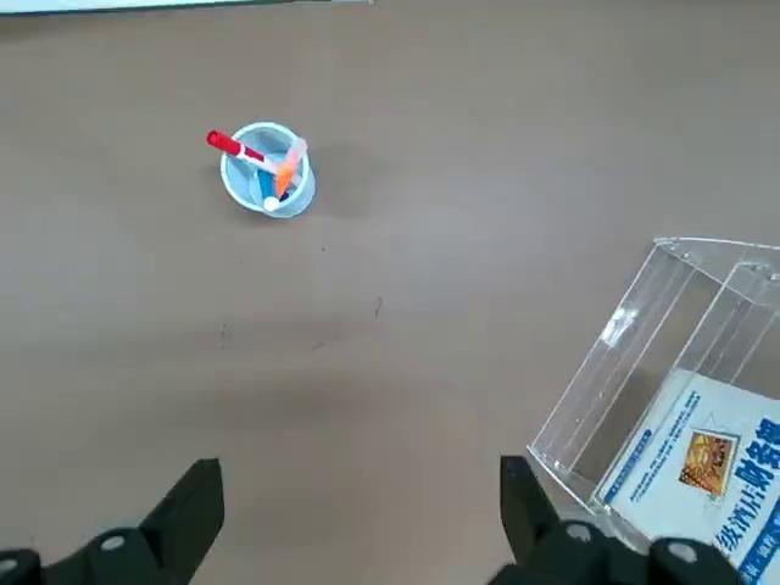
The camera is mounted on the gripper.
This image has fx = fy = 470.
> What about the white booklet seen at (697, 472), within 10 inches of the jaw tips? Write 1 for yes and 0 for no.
0
